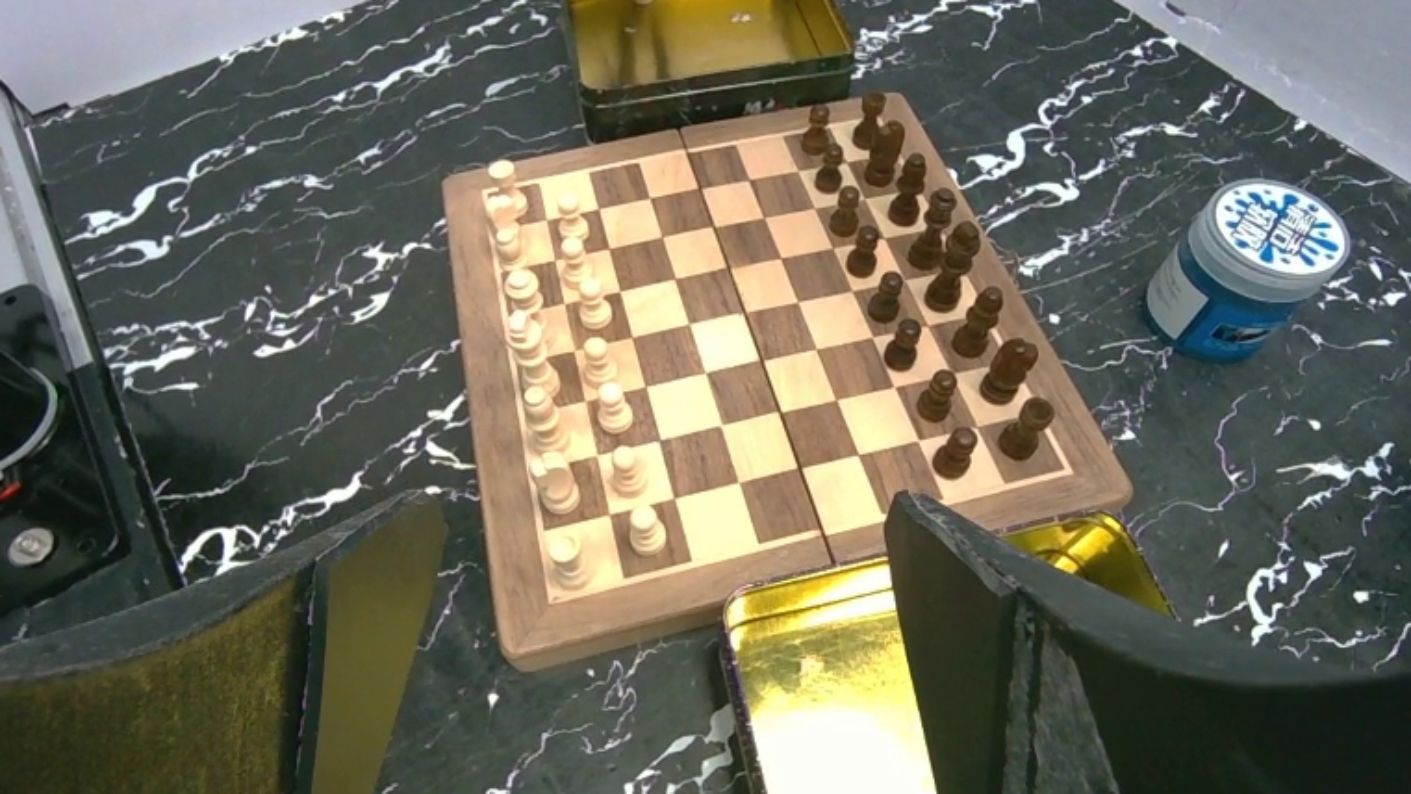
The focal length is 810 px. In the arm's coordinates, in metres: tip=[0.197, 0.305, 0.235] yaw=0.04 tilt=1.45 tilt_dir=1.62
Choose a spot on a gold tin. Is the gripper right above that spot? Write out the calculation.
Gold tin: at (811, 652)
Where the gripper would land: (696, 744)
Gap right in the image ~ 0.049 m
Gap up in the image ~ 0.036 m
Image right, in the arm's axes = (cos(yaw), sin(yaw)) = (cos(0.04), sin(0.04)) = (0.999, 0.040)
Image up, in the arm's axes = (-sin(yaw), cos(yaw)) = (-0.040, 0.999)
Move = gap right * image right + gap up * image up = 0.049 * (0.999, 0.040) + 0.036 * (-0.040, 0.999) = (0.048, 0.038) m
New position = tip + move = (0.197, 0.305) + (0.048, 0.038) = (0.245, 0.343) m
Distance to move = sqrt(0.048**2 + 0.038**2) = 0.061 m
Lined up (within 0.02 m)? 0.061 >= 0.02, so no
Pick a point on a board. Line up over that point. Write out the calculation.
Board: at (777, 435)
Where the gripper would land: (696, 744)
Gap right in the image ~ 0.039 m
Gap up in the image ~ 0.131 m
Image right, in the arm's axes = (cos(yaw), sin(yaw)) = (cos(0.04), sin(0.04)) = (0.999, 0.040)
Image up, in the arm's axes = (-sin(yaw), cos(yaw)) = (-0.040, 0.999)
Move = gap right * image right + gap up * image up = 0.039 * (0.999, 0.040) + 0.131 * (-0.040, 0.999) = (0.034, 0.132) m
New position = tip + move = (0.197, 0.305) + (0.034, 0.132) = (0.231, 0.437) m
Distance to move = sqrt(0.034**2 + 0.132**2) = 0.136 m
Lined up to begin with (within 0.02 m)? 0.136 >= 0.02, so no
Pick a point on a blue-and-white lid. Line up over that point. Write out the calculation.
Blue-and-white lid: at (1280, 229)
Where the gripper would land: (696, 744)
Gap right in the image ~ 0.282 m
Gap up in the image ~ 0.213 m
Image right, in the arm's axes = (cos(yaw), sin(yaw)) = (cos(0.04), sin(0.04)) = (0.999, 0.040)
Image up, in the arm's axes = (-sin(yaw), cos(yaw)) = (-0.040, 0.999)
Move = gap right * image right + gap up * image up = 0.282 * (0.999, 0.040) + 0.213 * (-0.040, 0.999) = (0.273, 0.224) m
New position = tip + move = (0.197, 0.305) + (0.273, 0.224) = (0.470, 0.529) m
Distance to move = sqrt(0.273**2 + 0.224**2) = 0.353 m
Lined up to begin with (within 0.02 m)? 0.353 >= 0.02, so no
